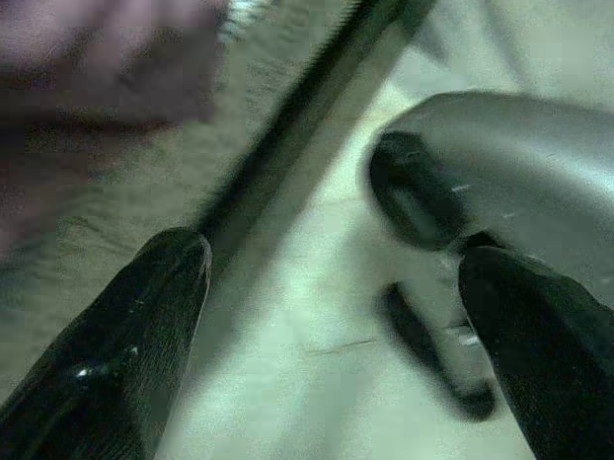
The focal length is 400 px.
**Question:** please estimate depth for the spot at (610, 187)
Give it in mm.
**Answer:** I'd estimate 162 mm.

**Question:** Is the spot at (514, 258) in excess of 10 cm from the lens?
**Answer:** no

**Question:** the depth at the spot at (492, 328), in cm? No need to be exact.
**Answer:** Close to 9 cm.

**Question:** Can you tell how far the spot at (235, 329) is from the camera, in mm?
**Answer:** I'd estimate 518 mm.

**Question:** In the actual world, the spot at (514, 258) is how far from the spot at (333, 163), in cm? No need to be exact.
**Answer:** 53 cm

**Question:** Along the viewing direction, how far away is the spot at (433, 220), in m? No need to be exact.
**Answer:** That's 0.23 m.

